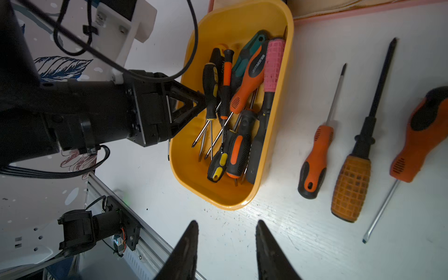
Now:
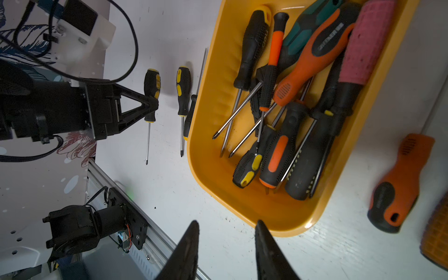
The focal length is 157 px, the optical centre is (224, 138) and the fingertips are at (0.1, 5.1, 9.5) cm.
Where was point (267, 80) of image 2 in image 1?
[224, 96]
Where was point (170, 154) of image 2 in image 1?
[160, 160]
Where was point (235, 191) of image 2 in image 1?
[211, 185]
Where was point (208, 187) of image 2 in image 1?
[188, 185]
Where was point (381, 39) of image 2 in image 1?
[279, 63]
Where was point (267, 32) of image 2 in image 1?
[223, 62]
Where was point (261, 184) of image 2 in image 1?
[228, 176]
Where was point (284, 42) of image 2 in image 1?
[232, 69]
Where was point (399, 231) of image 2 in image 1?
[316, 197]
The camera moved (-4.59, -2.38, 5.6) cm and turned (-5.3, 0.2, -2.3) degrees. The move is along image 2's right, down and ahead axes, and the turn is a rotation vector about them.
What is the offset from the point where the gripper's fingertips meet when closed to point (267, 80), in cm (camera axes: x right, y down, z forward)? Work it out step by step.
In image 1: (224, 96)
Lens distortion: small
Corrected for the turn = (224, 96) rotated by (5.3, -0.2, 2.3) degrees = (225, 80)
Disparity in x = 225 - 267 = -42 px
Pixels from centre = 225 - 224 = 1 px
Depth = (focal length * move right - pixels from centre * move ahead) / disparity = (157 * (-4.59) - 1 * 5.6) / (-42) = (-720.63 - 5.6) / (-42) = -726.23 / (-42) = 17.3 cm
Right of the camera ~ 4.8 cm
Down from the camera ~ -5.9 cm
From the fingertips = (right, down, depth) - fingertips = (4.8, -5.9, 17.3) - (0.1, 5.1, 9.5) = (4.7, -11.0, 7.8) cm
Between the fingers? no
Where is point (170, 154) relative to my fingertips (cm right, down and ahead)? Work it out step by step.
In image 1: (160, 160)
Lens distortion: small
Corrected for the turn = (160, 160) rotated by (5.3, -0.2, 2.3) degrees = (159, 143)
Disparity in x = 159 - 170 = -11 px
Pixels from centre = 159 - 224 = -65 px
Depth = (focal length * move right - pixels from centre * move ahead) / disparity = (157 * (-4.59) - (-65) * 5.6) / (-11) = (-720.63 - (-364)) / (-11) = -356.63 / (-11) = 32.4 cm
Right of the camera ~ -11.0 cm
Down from the camera ~ 3.0 cm
From the fingertips = (right, down, depth) - fingertips = (-11.0, 3.0, 32.4) - (0.1, 5.1, 9.5) = (-11.1, -2.1, 22.9) cm
Between the fingers? no
